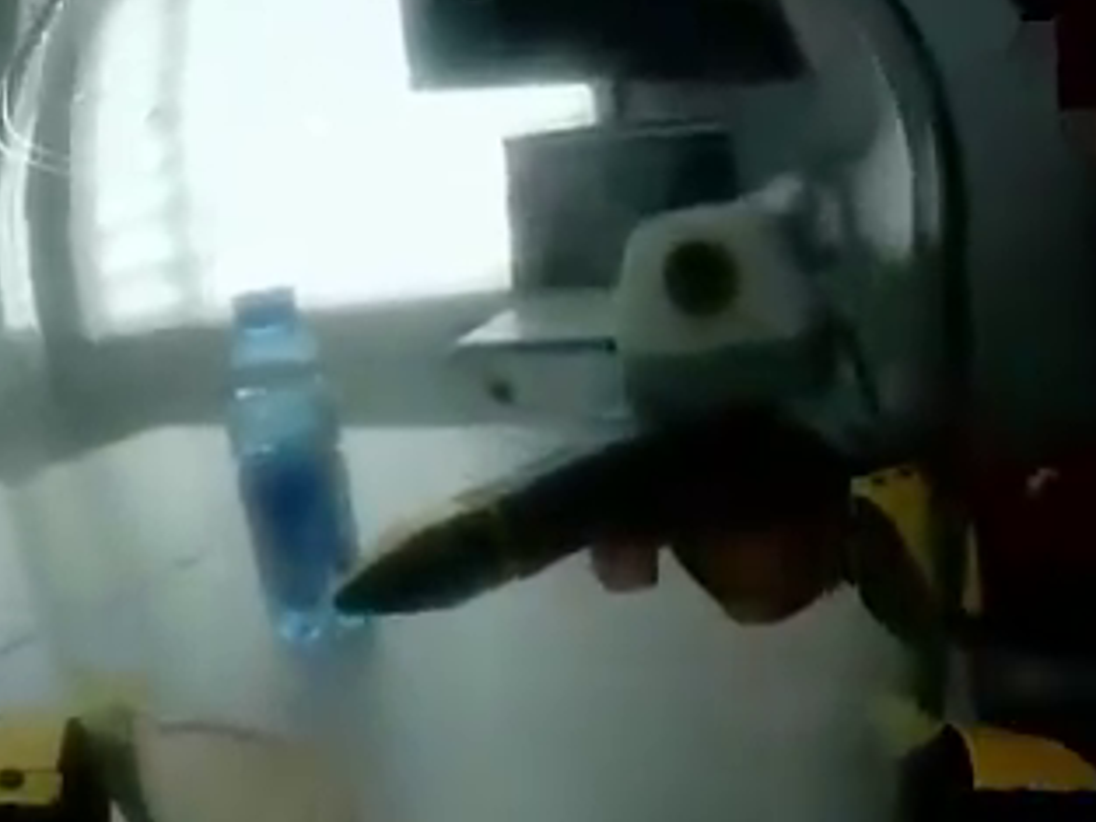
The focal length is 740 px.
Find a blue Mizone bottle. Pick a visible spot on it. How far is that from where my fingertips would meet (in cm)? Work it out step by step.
Where the fingertips would meet: pixel (494, 702), depth ~ 12.4 cm
Blue Mizone bottle: pixel (288, 477), depth ~ 40.1 cm
Ahead = object depth - fingertip depth = 40.1 - 12.4 = 27.7 cm
Right of the fingertips ~ -12.0 cm
Down from the fingertips ~ -1.6 cm
Straight-line distance = sqrt(ahead**2 + right**2 + down**2) = sqrt(27.7**2 + (-12.0)**2 + (-1.6)**2) = 30.2 cm
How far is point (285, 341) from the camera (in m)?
0.408
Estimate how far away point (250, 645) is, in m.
0.437
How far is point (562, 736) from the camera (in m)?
0.320
